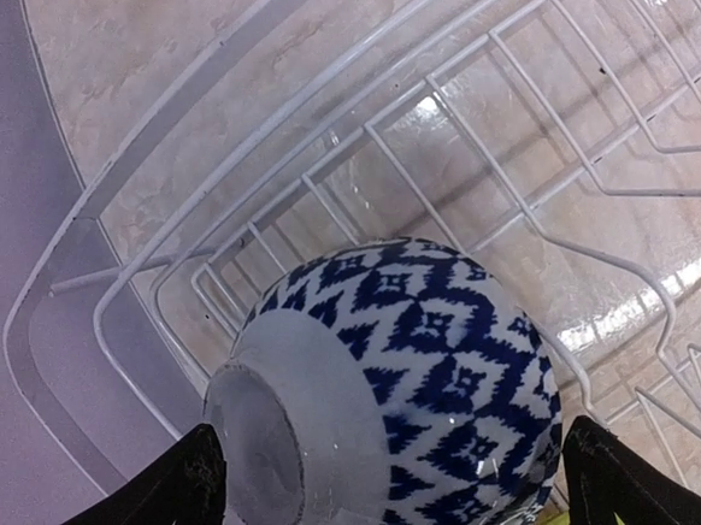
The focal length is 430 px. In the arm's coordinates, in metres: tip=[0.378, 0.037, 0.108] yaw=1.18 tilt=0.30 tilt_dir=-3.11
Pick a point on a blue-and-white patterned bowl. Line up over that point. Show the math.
Blue-and-white patterned bowl: at (398, 369)
Going straight down, the gripper lands at: (392, 447)
Offset right in the image ≈ 0.002 m
Offset up in the image ≈ 0.024 m
Image right, in the arm's axes = (cos(yaw), sin(yaw)) = (cos(1.18), sin(1.18)) = (0.381, 0.925)
Image up, in the arm's axes = (-sin(yaw), cos(yaw)) = (-0.925, 0.381)
Move = offset right * image right + offset up * image up = 0.002 * (0.381, 0.925) + 0.024 * (-0.925, 0.381) = (-0.021, 0.011) m
Goal = tip + move = (0.378, 0.037) + (-0.021, 0.011) = (0.357, 0.048) m
Length of the move = sqrt((-0.021)^2 + 0.011^2) = 0.024 m
Lined up to begin with (within 0.02 m)? 0.024 >= 0.02, so no
